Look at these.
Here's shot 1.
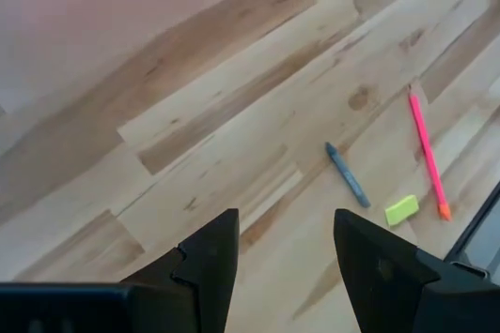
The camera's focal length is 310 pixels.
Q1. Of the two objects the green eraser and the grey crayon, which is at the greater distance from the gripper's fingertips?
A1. the green eraser

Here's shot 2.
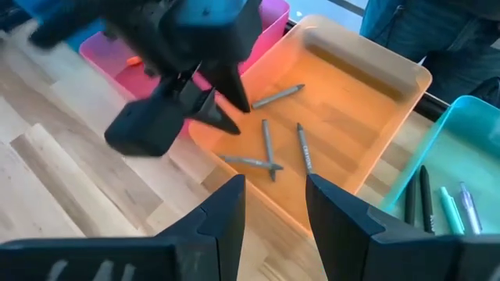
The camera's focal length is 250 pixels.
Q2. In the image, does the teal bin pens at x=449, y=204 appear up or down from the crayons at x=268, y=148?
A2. down

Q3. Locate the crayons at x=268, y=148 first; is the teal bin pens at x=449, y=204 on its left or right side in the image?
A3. right

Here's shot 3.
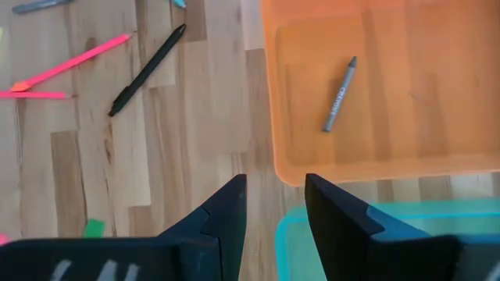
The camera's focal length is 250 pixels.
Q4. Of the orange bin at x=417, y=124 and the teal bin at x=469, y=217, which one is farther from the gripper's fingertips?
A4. the teal bin

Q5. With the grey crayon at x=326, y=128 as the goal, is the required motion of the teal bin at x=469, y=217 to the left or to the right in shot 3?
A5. left

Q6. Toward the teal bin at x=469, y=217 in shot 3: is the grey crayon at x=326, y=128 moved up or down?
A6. down

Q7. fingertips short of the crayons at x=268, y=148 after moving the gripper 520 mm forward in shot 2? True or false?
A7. false

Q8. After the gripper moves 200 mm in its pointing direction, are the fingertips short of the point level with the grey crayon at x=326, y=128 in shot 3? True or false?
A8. false

